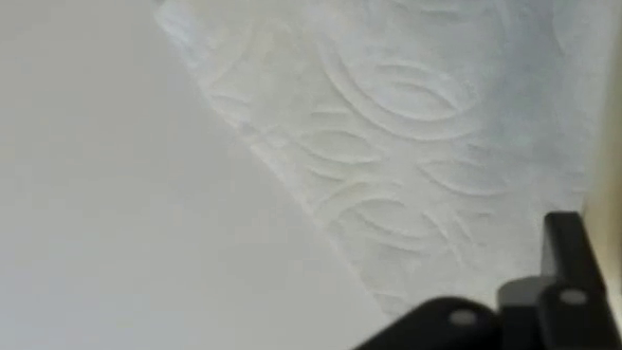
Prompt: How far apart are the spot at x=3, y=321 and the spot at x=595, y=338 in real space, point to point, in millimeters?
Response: about 272 millimeters

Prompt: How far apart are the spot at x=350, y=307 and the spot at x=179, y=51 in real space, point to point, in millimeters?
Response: about 92 millimeters

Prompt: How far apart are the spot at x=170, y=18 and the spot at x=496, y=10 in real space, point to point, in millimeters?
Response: about 92 millimeters

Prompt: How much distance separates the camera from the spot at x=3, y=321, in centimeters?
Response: about 32.8 centimeters

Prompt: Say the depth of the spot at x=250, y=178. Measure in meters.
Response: about 0.238 meters

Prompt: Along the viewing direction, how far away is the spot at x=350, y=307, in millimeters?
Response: about 245 millimeters

